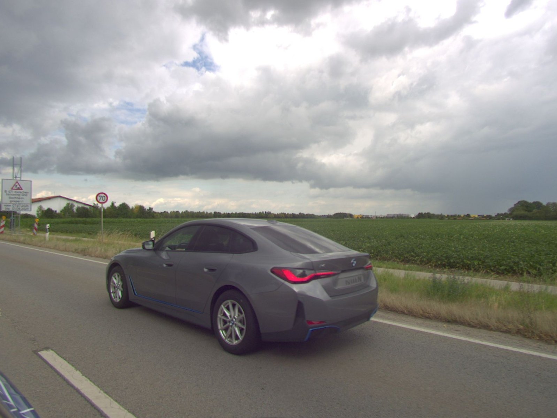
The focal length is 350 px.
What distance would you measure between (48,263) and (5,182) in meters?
21.2

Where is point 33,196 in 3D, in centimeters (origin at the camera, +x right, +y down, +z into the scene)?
(-2021, -100, 2840)

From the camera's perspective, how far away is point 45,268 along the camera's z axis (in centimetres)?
1037

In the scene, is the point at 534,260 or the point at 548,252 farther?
the point at 548,252

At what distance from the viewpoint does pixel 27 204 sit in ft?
92.2

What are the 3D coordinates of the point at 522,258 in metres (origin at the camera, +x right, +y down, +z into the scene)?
(7.87, 1.56, 11.32)

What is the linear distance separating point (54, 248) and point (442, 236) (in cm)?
2264

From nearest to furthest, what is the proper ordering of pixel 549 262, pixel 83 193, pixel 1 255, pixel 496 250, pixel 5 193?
pixel 549 262, pixel 496 250, pixel 1 255, pixel 83 193, pixel 5 193

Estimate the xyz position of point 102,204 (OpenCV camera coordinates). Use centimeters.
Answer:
(-907, -24, 1780)

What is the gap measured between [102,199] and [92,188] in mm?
783

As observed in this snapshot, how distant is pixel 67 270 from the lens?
32.9 feet

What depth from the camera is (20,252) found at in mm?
15683

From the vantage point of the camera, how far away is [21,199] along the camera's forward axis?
27.8 metres

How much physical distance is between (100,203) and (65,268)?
7.80 metres

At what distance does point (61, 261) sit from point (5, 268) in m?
2.07

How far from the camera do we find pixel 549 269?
1036cm

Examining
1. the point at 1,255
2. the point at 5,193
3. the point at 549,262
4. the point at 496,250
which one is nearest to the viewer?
the point at 549,262

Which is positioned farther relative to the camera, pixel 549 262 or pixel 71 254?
pixel 71 254

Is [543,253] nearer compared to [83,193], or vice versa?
[543,253]

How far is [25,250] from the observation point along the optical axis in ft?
54.6

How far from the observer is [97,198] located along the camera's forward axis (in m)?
17.7

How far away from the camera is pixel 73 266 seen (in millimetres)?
10894

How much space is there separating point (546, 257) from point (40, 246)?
2231 centimetres
